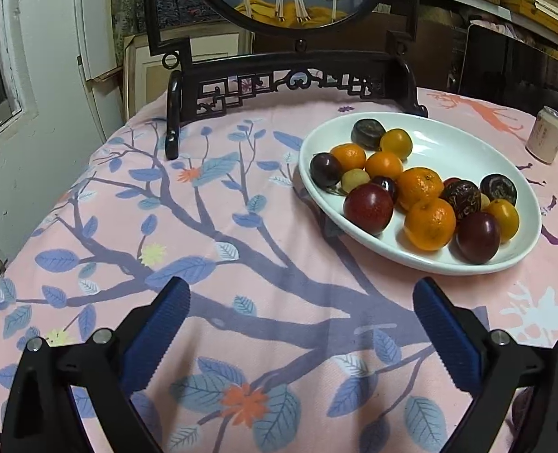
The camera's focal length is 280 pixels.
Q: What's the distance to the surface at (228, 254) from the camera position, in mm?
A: The surface at (228, 254) has a depth from the camera of 213 mm.
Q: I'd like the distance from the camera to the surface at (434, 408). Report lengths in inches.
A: The surface at (434, 408) appears at a camera distance of 4.8 in.
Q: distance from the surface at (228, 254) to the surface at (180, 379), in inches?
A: Measured in 3D, the distance from the surface at (228, 254) to the surface at (180, 379) is 4.0 in.
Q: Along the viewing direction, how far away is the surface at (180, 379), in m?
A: From the lens, the surface at (180, 379) is about 0.145 m away.
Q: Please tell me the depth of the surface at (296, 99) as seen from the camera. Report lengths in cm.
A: In camera coordinates, the surface at (296, 99) has a depth of 41.7 cm.
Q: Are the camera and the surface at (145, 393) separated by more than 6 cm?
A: yes
